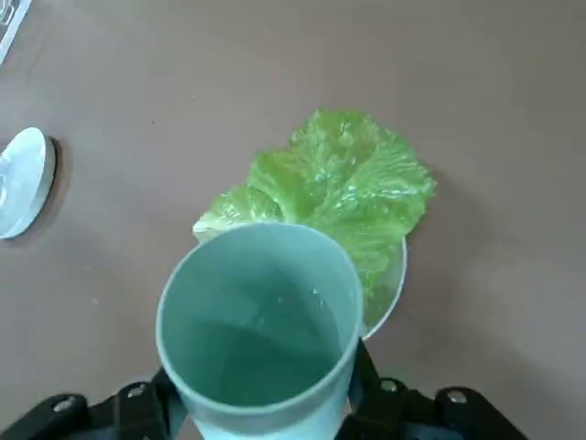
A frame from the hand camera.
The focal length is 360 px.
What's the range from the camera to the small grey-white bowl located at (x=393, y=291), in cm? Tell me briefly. Approximately 20.1 centimeters.
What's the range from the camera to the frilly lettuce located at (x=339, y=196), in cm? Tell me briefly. Approximately 22.1 centimeters.
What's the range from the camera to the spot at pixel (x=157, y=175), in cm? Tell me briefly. Approximately 40.8 centimeters.
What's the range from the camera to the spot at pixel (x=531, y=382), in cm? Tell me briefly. Approximately 19.8 centimeters.
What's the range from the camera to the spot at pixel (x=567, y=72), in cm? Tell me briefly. Approximately 22.6 centimeters.
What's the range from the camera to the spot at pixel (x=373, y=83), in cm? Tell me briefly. Approximately 29.6 centimeters.
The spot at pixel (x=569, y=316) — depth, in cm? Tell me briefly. It's roughly 19.7 centimeters from the lens.
